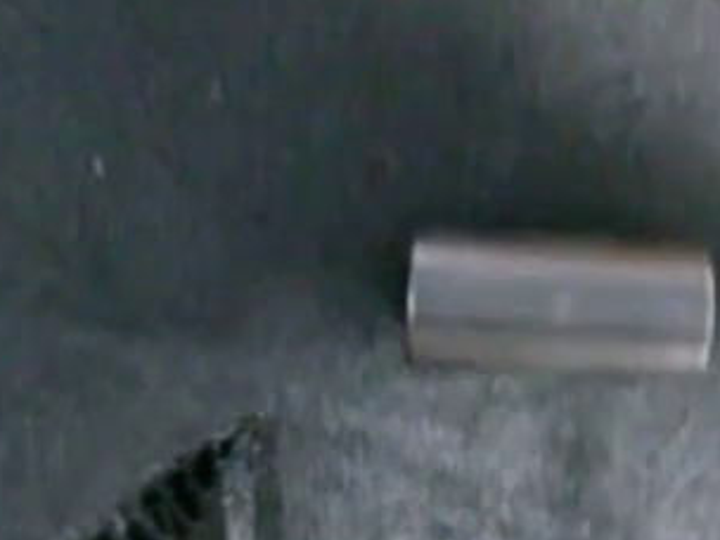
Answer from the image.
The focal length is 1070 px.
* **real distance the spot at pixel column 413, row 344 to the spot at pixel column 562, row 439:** 2.6cm.
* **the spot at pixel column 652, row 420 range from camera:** 15.7cm.
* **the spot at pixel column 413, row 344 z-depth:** 15.5cm.
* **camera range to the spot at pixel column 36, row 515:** 16.5cm.
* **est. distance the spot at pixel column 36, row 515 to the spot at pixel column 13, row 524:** 0.4cm.
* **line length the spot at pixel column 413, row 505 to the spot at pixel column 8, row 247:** 7.3cm.
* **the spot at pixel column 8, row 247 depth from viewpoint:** 16.2cm.
